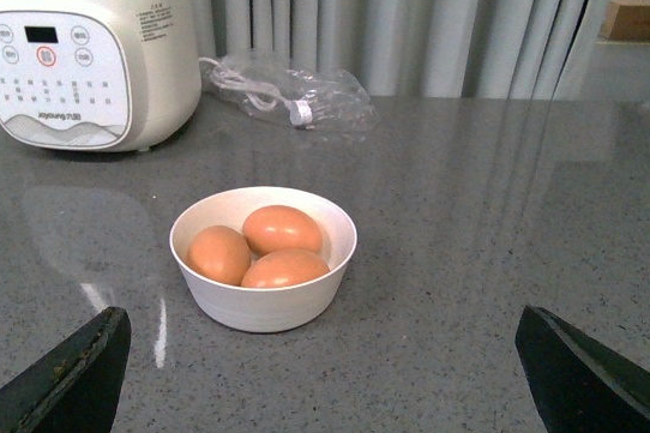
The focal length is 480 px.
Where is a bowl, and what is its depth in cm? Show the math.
Pixel: (241, 308)
Edge pixels: (176, 260), (348, 260)
Size in the image = 348 − 176 = 172 px
Real size ≈ 10.8 cm
Depth = focal length × real size ÷ size in the image = 480 × 10.8 ÷ 172 = 30.1 cm
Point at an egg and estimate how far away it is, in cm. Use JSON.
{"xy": [217, 254], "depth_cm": 30.0}
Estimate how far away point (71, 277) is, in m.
0.344
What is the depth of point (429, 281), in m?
0.340
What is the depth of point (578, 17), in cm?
65.1
